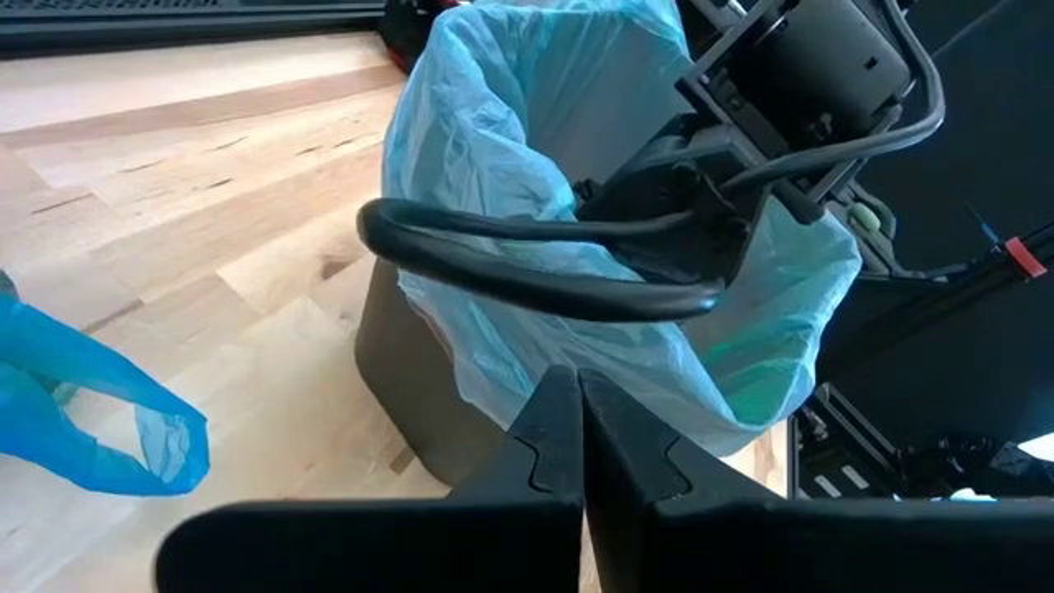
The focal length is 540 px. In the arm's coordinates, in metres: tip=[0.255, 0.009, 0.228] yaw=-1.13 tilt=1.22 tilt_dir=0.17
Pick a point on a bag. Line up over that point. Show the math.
Bag: at (53, 356)
Where the gripper would land: below the picture
Gap right in the picture ≈ -0.112 m
Gap up in the picture ≈ 0.057 m
Picture right, in the arm's axes = (cos(yaw), sin(yaw)) = (cos(-1.13), sin(-1.13)) = (0.427, -0.904)
Picture up, in the arm's axes = (-sin(yaw), cos(yaw)) = (0.904, 0.427)
Move = gap right × picture right + gap up × picture up = -0.112 × (0.427, -0.904) + 0.057 × (0.904, 0.427) = (0.004, 0.126) m
Target = tip + move = (0.255, 0.009) + (0.004, 0.126) = (0.259, 0.135) m
Length of the move = √(0.004² + 0.126²) = 0.126 m
Lined up before moving (within 0.02 m)? 0.126 ≥ 0.02, so no
